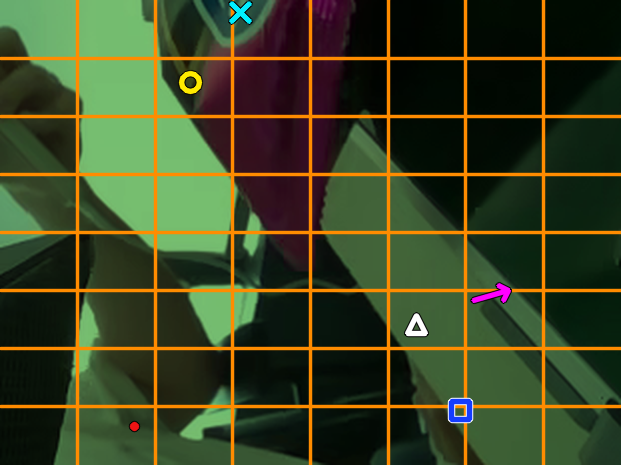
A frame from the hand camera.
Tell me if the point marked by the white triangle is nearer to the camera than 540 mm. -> yes
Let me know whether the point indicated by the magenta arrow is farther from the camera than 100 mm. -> yes
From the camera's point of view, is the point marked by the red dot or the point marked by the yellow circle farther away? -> point marked by the red dot
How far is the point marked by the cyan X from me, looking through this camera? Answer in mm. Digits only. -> 163
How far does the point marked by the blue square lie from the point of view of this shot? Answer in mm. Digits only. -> 320
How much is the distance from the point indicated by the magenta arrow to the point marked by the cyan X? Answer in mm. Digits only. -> 81
